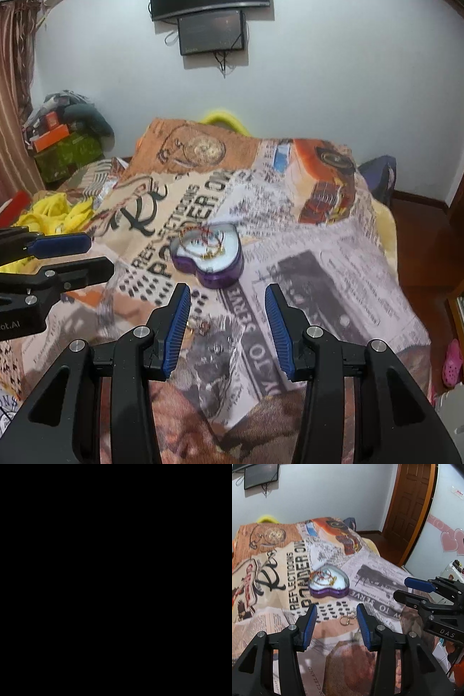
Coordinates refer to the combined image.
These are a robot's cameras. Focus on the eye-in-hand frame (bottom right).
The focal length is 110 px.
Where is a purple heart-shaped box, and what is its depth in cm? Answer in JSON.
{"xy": [329, 592], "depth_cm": 25.9}
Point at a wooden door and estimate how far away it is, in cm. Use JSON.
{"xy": [410, 499], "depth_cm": 115.5}
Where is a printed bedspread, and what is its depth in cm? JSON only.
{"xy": [269, 563], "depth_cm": 29.6}
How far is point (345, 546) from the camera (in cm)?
45.5
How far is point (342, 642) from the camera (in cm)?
18.6
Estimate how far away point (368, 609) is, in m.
0.24
